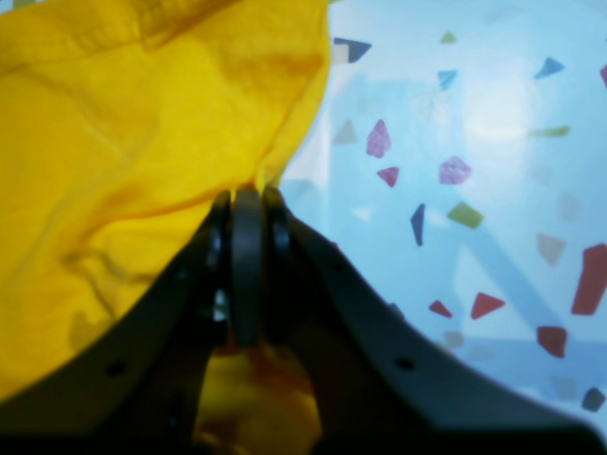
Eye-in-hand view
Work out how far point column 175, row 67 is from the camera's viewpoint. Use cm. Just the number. 13.5
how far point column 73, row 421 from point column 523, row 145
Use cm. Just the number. 15.4
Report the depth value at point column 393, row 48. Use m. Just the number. 0.139
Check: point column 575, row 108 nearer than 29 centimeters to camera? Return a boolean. true
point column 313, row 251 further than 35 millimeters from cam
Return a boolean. true
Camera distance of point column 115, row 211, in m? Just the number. 0.121
